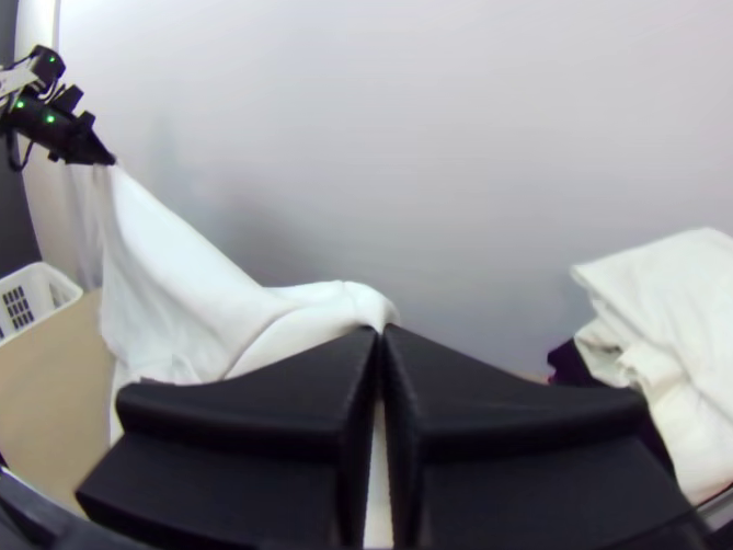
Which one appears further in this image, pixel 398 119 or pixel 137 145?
pixel 137 145

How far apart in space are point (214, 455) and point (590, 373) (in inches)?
13.24

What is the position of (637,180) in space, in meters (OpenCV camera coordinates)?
(0.332, -0.108, 0.364)

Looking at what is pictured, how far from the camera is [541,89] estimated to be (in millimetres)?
369

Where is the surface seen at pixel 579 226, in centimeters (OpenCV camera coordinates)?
(26.8, -5.7, 41.9)

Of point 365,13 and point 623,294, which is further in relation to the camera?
point 365,13

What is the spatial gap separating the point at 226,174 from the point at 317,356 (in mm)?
608

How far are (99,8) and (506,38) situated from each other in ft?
3.062

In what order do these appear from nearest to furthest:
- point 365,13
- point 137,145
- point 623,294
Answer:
point 623,294
point 365,13
point 137,145

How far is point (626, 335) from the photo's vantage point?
24.6cm

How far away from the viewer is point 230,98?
1.758ft

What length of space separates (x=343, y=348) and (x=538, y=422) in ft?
0.161

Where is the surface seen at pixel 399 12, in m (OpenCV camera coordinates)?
(0.038, -0.328, 0.388)

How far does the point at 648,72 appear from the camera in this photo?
302 millimetres

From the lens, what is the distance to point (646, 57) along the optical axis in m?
0.294

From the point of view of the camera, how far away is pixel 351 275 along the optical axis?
58.4cm

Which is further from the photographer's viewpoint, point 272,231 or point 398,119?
point 272,231

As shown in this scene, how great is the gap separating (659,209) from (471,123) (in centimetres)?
27.1

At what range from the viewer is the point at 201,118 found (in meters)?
0.576

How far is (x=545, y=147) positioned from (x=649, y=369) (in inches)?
11.74

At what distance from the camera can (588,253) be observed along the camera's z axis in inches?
16.80

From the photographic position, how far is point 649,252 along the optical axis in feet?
0.940

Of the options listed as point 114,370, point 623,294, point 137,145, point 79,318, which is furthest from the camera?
point 137,145
